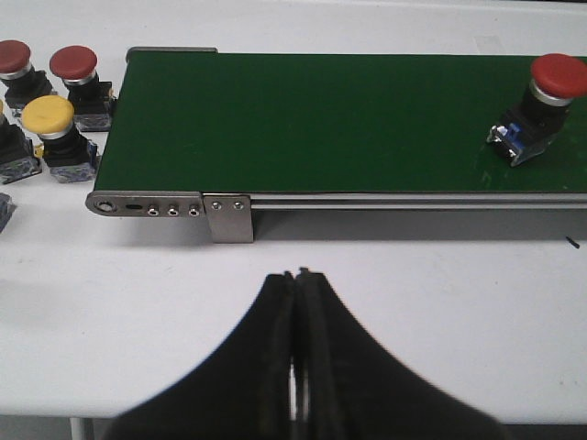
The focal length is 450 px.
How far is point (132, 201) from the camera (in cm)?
31.5
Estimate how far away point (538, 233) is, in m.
0.388
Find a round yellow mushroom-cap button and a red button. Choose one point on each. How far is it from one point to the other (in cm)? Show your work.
Round yellow mushroom-cap button: pixel (48, 115), depth ≈ 34.5 cm
Red button: pixel (559, 73), depth ≈ 29.4 cm
Offset across the image ≈ 36.0 cm
Depth offset = 34.5 − 29.4 = 5.1 cm
Straight-line distance = √(offset across the image² + depth offset²) = √(36.0² + 5.1²) = 36.4 cm
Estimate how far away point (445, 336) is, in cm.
33.6
